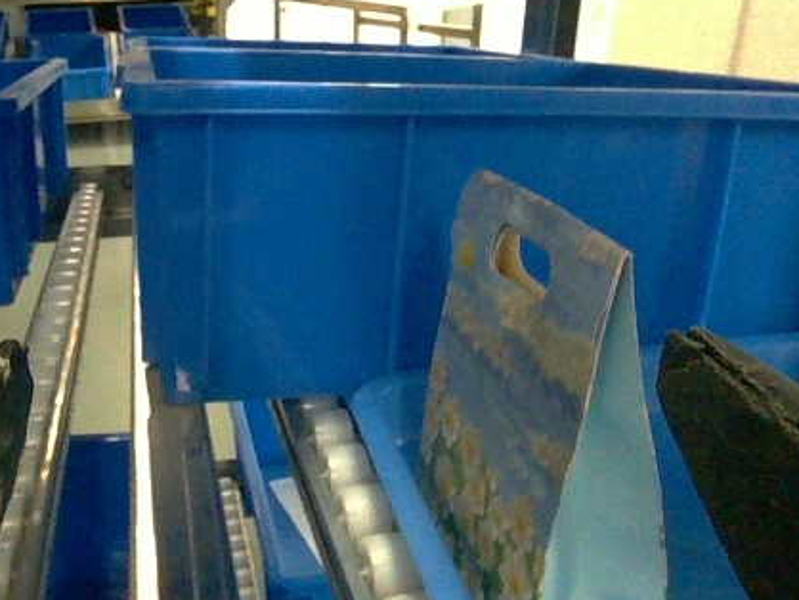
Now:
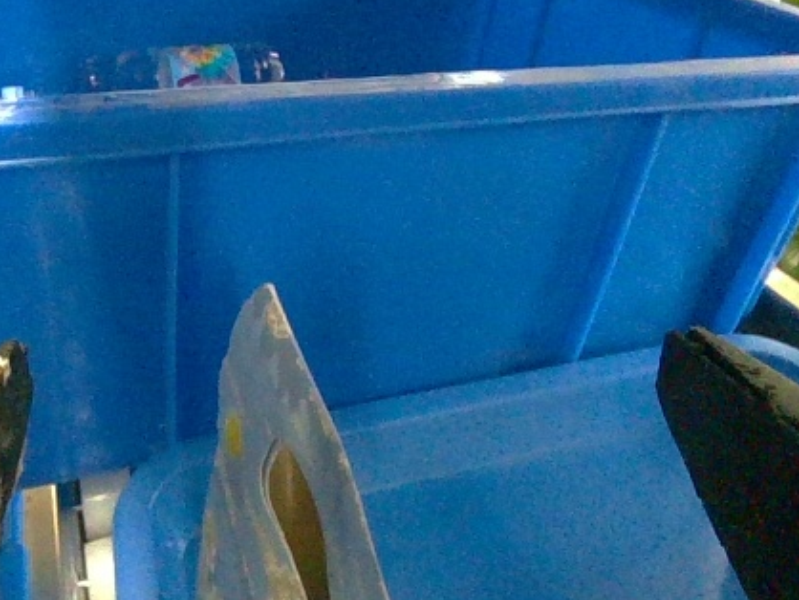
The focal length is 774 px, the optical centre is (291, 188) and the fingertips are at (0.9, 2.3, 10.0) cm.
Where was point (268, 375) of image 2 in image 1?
[490, 200]
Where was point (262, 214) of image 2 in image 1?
[461, 174]
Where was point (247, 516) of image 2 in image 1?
[480, 291]
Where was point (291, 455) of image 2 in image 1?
[513, 228]
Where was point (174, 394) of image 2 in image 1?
[394, 323]
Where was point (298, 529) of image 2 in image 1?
[521, 270]
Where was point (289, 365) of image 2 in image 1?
[505, 187]
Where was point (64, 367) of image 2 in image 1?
[319, 290]
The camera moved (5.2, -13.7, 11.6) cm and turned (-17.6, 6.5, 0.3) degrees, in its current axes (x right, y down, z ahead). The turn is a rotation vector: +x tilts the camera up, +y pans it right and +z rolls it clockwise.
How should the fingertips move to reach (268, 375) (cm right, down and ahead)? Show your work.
In image 1: (490, 200)
Lens distortion: small
Without the rotation = (490, 200) rotated by (17.6, -6.5, -0.3) degrees = (404, -43)
Disparity in y = -43 − 375 = -418 px
Pixels from centre = -43 − 188 = -231 px
Depth = (focal length × move down − pixels from centre × move ahead) ÷ disparity = (774 × (-13.7) − (-231) × 11.6) ÷ (-418) = (-10603.8 − (-2679.6)) ÷ (-418) = -7924.2 ÷ (-418) = 19.0 cm
Right of the camera = (x − centre x) × depth ÷ focal length = (268 − 291) × 19.0 ÷ 774 = -0.6 cm
Down from the camera = (y − centre y) × depth ÷ focal length = (375 − 188) × 19.0 ÷ 774 = 4.6 cm
Offset = (right, down, depth) − fingertips = (-0.6, 4.6, 19.0) − (0.9, 2.3, 10.0) = (-1.5, 2.3, 9.0) cm
Is that point where the fingertips would close? no
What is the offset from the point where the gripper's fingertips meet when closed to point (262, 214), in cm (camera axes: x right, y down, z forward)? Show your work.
In image 1: (461, 174)
Lens distortion: small
Without the rotation = (461, 174) rotated by (17.6, -6.5, -0.3) degrees = (376, -71)
Disparity in y = -71 − 214 = -285 px
Pixels from centre = -71 − 188 = -259 px
Depth = (focal length × move down − pixels from centre × move ahead) ÷ disparity = (774 × (-13.7) − (-259) × 11.6) ÷ (-285) = (-10603.8 − (-3004.4)) ÷ (-285) = -7599.4 ÷ (-285) = 26.7 cm
Right of the camera = (x − centre x) × depth ÷ focal length = (262 − 291) × 26.7 ÷ 774 = -1.0 cm
Down from the camera = (y − centre y) × depth ÷ focal length = (214 − 188) × 26.7 ÷ 774 = 0.9 cm
Offset = (right, down, depth) − fingertips = (-1.0, 0.9, 26.7) − (0.9, 2.3, 10.0) = (-1.9, -1.4, 16.7) cm
Is that point where the fingertips would close? no
